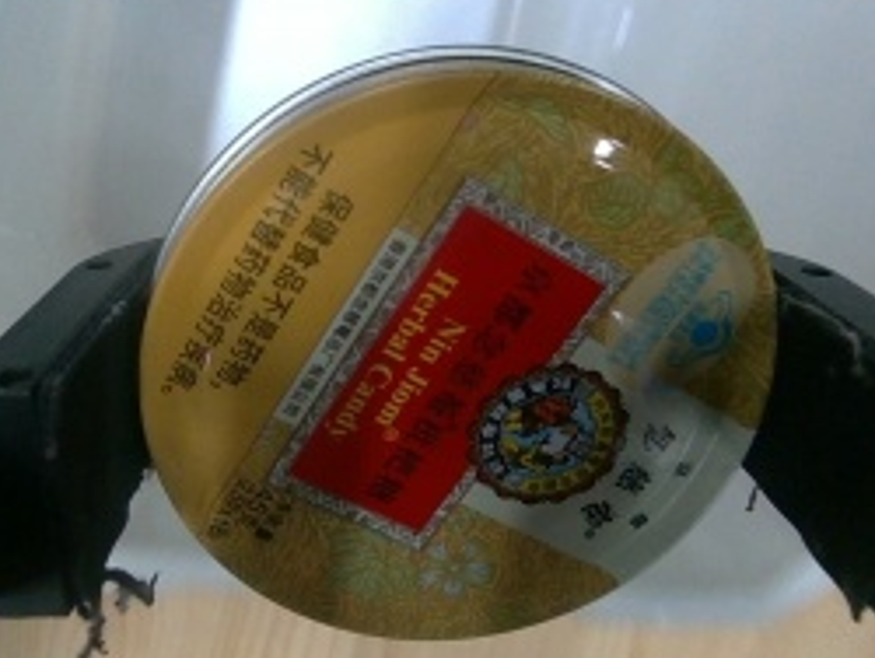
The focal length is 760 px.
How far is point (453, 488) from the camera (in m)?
0.083
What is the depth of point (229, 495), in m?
0.083
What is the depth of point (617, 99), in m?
0.072
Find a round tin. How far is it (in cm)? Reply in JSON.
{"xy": [456, 351], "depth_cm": 7.8}
